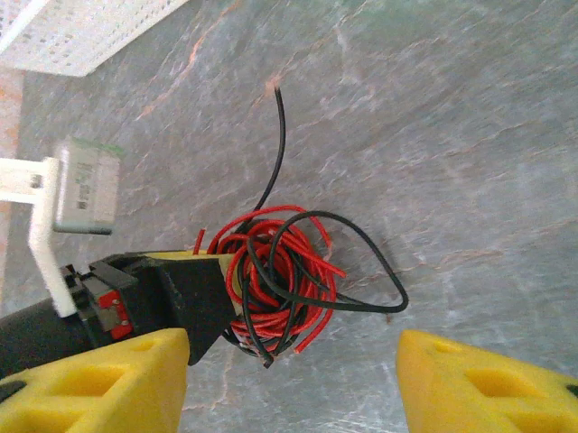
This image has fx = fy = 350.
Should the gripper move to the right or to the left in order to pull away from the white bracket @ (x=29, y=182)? right
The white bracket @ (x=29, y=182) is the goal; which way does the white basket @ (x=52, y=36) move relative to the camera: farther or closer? closer
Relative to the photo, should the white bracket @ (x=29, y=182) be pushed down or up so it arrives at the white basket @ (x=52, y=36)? up
